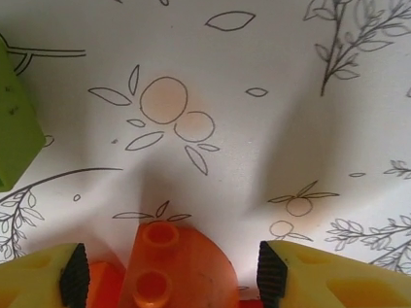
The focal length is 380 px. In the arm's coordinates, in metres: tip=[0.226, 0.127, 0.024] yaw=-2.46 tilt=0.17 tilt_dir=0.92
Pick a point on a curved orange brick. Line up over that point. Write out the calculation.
Curved orange brick: pixel (176, 290)
Going straight down, the gripper lands at: (174, 258)
Error right in the picture ≈ 0.002 m
Error up in the picture ≈ -0.005 m
Picture right, in the arm's axes = (cos(yaw), sin(yaw)) = (cos(-2.46), sin(-2.46)) = (-0.777, -0.630)
Picture up, in the arm's axes = (-sin(yaw), cos(yaw)) = (0.630, -0.777)
Move = error right × picture right + error up × picture up = 0.002 × (-0.777, -0.630) + (-0.005) × (0.630, -0.777) = (-0.005, 0.003) m
Target = tip + move = (0.226, 0.127) + (-0.005, 0.003) = (0.221, 0.130) m
Distance to move = √((-0.005)² + 0.003²) = 0.006 m
Lined up to begin with (within 0.02 m)? 0.006 < 0.02, so yes
